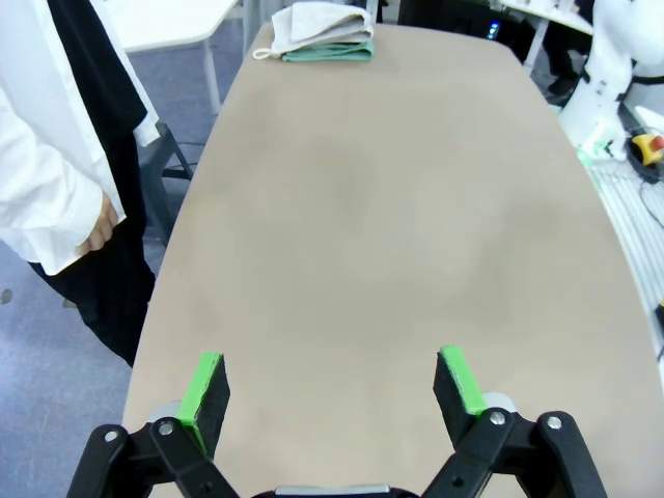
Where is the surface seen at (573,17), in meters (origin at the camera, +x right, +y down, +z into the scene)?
(1.240, -1.223, 1.352)

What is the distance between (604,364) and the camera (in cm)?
33.0

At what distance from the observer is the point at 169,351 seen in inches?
13.04

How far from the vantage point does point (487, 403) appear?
0.10m

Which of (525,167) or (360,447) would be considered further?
(525,167)

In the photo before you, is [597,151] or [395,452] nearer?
[395,452]

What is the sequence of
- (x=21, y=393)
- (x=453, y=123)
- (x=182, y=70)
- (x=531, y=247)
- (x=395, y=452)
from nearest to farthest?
(x=395, y=452) < (x=531, y=247) < (x=453, y=123) < (x=21, y=393) < (x=182, y=70)

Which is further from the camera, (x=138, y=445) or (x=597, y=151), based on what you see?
(x=597, y=151)

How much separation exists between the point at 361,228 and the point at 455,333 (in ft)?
0.51

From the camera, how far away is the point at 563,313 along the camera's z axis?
367mm

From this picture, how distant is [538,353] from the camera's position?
1.116 feet

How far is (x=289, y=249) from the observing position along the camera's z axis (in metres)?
0.40

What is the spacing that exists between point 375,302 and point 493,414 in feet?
0.91

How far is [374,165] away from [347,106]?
0.14 meters

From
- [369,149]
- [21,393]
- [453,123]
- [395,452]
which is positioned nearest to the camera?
[395,452]

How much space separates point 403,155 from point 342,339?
276mm

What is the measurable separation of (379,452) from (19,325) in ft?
5.50

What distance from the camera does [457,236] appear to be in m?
0.42

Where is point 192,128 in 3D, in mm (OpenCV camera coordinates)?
(-766, -707, 1908)

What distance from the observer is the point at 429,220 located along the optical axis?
16.96 inches

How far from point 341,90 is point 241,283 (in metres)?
0.38

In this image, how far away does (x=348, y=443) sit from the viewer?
0.29 m

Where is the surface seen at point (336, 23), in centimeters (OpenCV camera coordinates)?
(1.1, -43.0, 60.5)
